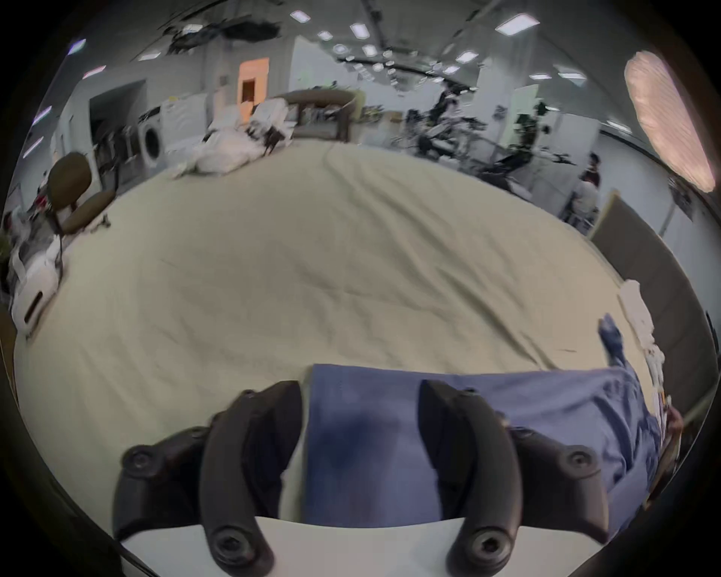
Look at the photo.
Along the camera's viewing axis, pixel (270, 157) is 47.3 centimeters out.
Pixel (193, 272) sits 17.5 centimeters from the camera.
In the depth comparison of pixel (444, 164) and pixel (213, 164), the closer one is pixel (213, 164).
